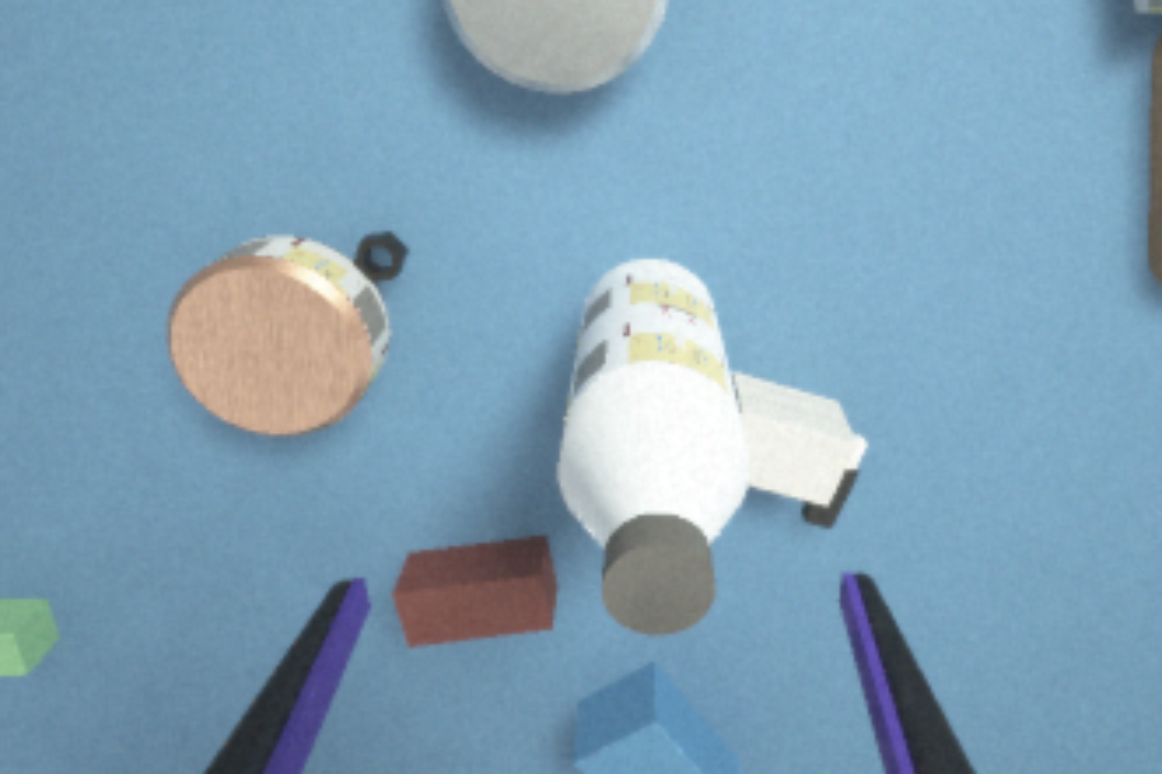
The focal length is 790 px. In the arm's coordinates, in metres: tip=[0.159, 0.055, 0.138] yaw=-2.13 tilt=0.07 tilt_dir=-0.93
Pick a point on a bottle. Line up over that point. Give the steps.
Bottle: pixel (652, 443)
Spot straight below the gripper: (624, 218)
Error right in the picture ≈ 0.009 m
Error up in the picture ≈ -0.028 m
Picture right, in the arm's axes = (cos(yaw), sin(yaw)) = (cos(-2.13), sin(-2.13)) = (-0.531, -0.848)
Picture up, in the arm's axes = (-sin(yaw), cos(yaw)) = (0.848, -0.531)
Move = error right × picture right + error up × picture up = 0.009 × (-0.531, -0.848) + (-0.028) × (0.848, -0.531) = (-0.029, 0.007) m
Goal = tip + move = (0.159, 0.055) + (-0.029, 0.007) = (0.130, 0.062) m
Distance to move = √((-0.029)² + 0.007²) = 0.030 m
Lined up to begin with (within 0.02 m)? 0.030 ≥ 0.02, so no
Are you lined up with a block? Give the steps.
Block: pixel (792, 439)
Spot straight below the gripper: (624, 218)
Error right in the picture ≈ 0.073 m
Error up in the picture ≈ -0.091 m
Picture right, in the arm's axes = (cos(yaw), sin(yaw)) = (cos(-2.13), sin(-2.13)) = (-0.531, -0.848)
Picture up, in the arm's axes = (-sin(yaw), cos(yaw)) = (0.848, -0.531)
Move = error right × picture right + error up × picture up = 0.073 × (-0.531, -0.848) + (-0.091) × (0.848, -0.531) = (-0.116, -0.014) m
Goal = tip + move = (0.159, 0.055) + (-0.116, -0.014) = (0.043, 0.041) m
Distance to move = √((-0.116)² + (-0.014)²) = 0.117 m
Lined up (within 0.02 m)? 0.117 ≥ 0.02, so no
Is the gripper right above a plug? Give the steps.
Plug: pixel (841, 499)
Spot straight below the gripper: (624, 218)
Error right in the picture ≈ 0.105 m
Error up in the picture ≈ -0.145 m
Picture right, in the arm's axes = (cos(yaw), sin(yaw)) = (cos(-2.13), sin(-2.13)) = (-0.531, -0.848)
Picture up, in the arm's axes = (-sin(yaw), cos(yaw)) = (0.848, -0.531)
Move = error right × picture right + error up × picture up = 0.105 × (-0.531, -0.848) + (-0.145) × (0.848, -0.531) = (-0.179, -0.012) m
Goal = tip + move = (0.159, 0.055) + (-0.179, -0.012) = (-0.020, 0.043) m
Distance to move = √((-0.179)² + (-0.012)²) = 0.179 m
Lined up (within 0.02 m)? 0.179 ≥ 0.02, so no
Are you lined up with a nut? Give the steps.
Nut: pixel (372, 267)
Spot straight below the gripper: (624, 218)
Error right in the picture ≈ -0.112 m
Error up in the picture ≈ -0.019 m
Picture right, in the arm's axes = (cos(yaw), sin(yaw)) = (cos(-2.13), sin(-2.13)) = (-0.531, -0.848)
Picture up, in the arm's axes = (-sin(yaw), cos(yaw)) = (0.848, -0.531)
Move = error right × picture right + error up × picture up = -0.112 × (-0.531, -0.848) + (-0.019) × (0.848, -0.531) = (0.043, 0.105) m
Goal = tip + move = (0.159, 0.055) + (0.043, 0.105) = (0.202, 0.160) m
Distance to move = √(0.043² + 0.105²) = 0.113 m
Lined up (within 0.02 m)? 0.113 ≥ 0.02, so no
